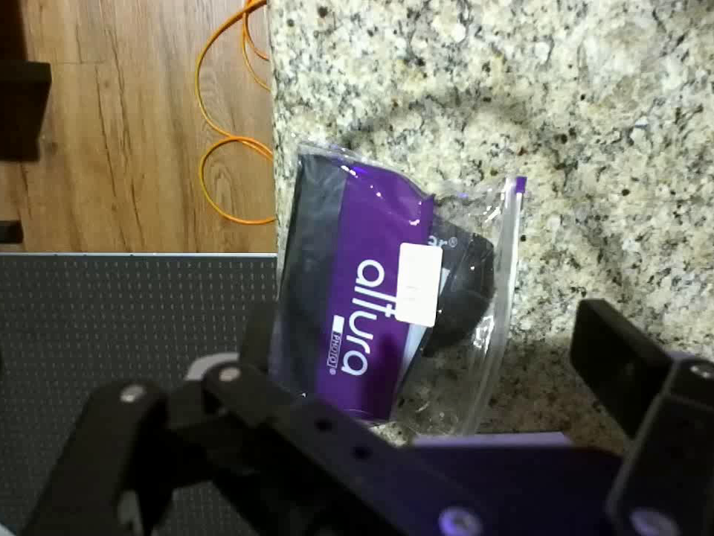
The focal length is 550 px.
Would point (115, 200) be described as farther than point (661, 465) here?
Yes

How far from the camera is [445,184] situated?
38.7cm

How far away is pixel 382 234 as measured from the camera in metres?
0.342

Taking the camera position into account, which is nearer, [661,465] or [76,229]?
[661,465]

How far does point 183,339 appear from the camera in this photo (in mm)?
1328

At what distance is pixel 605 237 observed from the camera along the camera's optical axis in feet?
1.316

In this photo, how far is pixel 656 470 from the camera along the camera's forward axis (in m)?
0.082

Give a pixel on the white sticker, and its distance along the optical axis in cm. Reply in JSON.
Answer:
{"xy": [419, 285], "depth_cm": 34.2}

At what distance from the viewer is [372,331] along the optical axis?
35.9 centimetres

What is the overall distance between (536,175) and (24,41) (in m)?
1.167

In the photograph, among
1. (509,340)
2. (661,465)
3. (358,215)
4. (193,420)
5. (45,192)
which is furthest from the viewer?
(45,192)

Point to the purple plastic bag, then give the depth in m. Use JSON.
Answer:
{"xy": [378, 298], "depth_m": 0.352}

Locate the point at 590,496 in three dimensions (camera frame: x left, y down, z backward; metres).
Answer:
(-0.036, 0.035, -0.086)

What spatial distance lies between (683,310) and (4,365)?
1.476 m

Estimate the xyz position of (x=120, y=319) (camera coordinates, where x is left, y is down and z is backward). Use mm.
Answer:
(580, 127, -1307)

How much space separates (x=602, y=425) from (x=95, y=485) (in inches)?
17.62

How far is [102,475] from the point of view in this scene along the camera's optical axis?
8.3 cm

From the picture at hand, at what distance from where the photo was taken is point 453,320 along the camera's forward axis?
374 millimetres

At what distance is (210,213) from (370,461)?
1220mm
